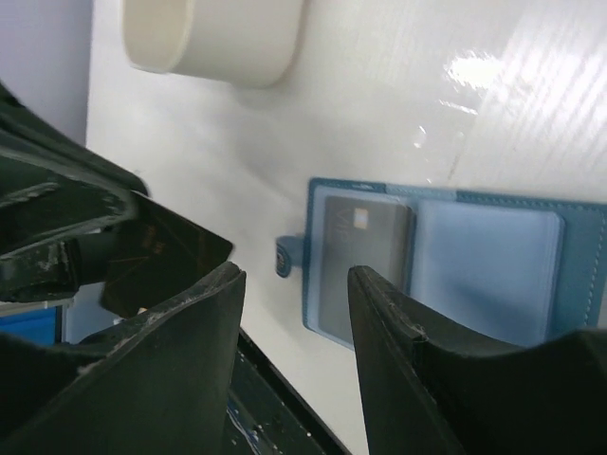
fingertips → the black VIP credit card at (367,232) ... 7.6 cm
